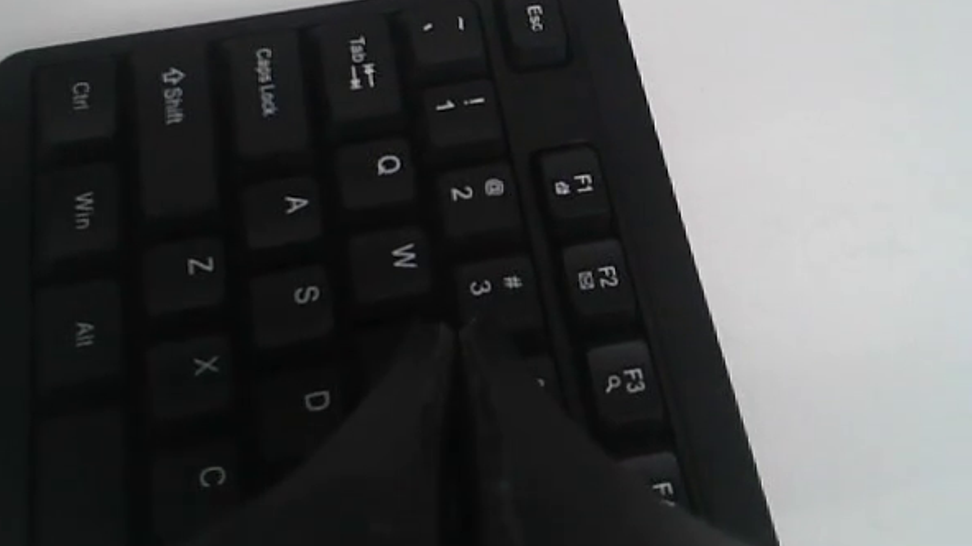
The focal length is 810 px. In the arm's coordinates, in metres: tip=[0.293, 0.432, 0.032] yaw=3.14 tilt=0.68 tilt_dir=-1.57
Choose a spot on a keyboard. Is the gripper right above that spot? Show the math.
Keyboard: pixel (250, 212)
Where the gripper would land: (447, 436)
Error right in the image ≈ -0.039 m
Error up in the image ≈ 0.040 m
Image right, in the arm's axes = (cos(yaw), sin(yaw)) = (cos(3.14), sin(3.14)) = (-1.000, 0.002)
Image up, in the arm's axes = (-sin(yaw), cos(yaw)) = (-0.002, -1.000)
Move = error right * image right + error up * image up = -0.039 * (-1.000, 0.002) + 0.040 * (-0.002, -1.000) = (0.039, -0.040) m
Target = tip + move = (0.293, 0.432) + (0.039, -0.040) = (0.332, 0.392) m
Length of the move = sqrt(0.039^2 + (-0.040)^2) = 0.056 m
Lined up (within 0.02 m)? 0.056 >= 0.02, so no
